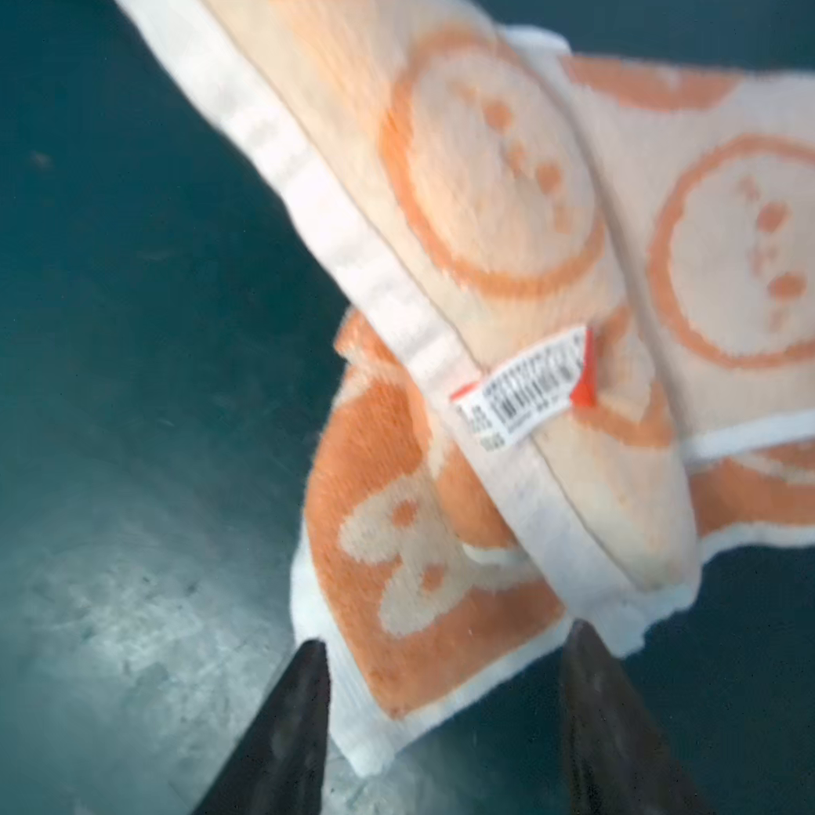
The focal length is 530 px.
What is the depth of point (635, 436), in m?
0.11
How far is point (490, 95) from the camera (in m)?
0.11
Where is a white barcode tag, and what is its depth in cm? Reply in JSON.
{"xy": [520, 396], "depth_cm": 10.3}
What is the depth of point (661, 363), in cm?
12.1
